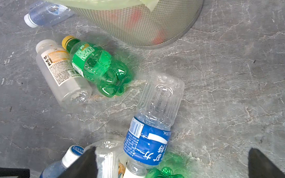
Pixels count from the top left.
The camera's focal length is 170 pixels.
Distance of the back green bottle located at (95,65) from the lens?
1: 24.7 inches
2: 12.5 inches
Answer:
2
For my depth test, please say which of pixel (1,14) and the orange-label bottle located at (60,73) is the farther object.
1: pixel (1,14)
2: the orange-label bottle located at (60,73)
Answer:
1
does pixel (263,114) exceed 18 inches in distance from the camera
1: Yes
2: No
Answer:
2
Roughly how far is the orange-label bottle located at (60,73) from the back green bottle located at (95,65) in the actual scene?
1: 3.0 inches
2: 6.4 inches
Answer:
1
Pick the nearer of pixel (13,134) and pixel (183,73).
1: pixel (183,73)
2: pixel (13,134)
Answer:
1
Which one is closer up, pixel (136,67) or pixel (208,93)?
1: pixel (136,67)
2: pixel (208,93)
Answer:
2
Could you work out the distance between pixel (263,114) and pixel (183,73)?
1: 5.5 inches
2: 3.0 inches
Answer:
1
